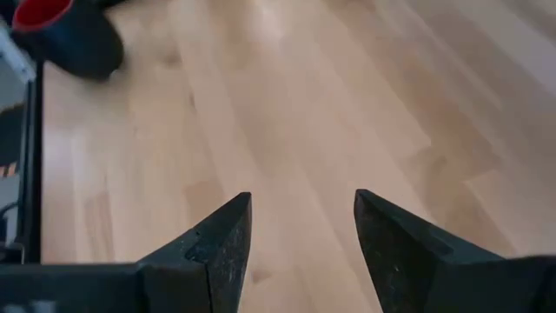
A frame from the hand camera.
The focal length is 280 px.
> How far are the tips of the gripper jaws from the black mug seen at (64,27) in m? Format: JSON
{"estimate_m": 0.411}
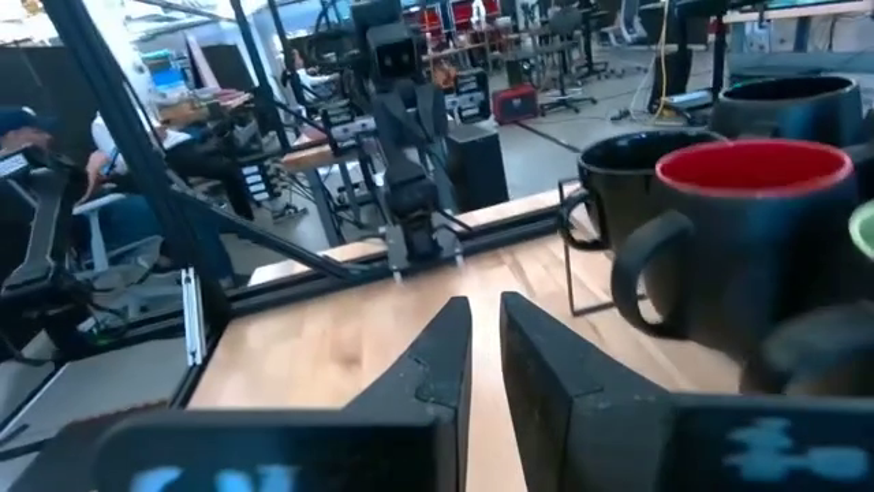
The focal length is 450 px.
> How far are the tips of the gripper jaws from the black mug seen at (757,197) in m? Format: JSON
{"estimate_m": 0.174}
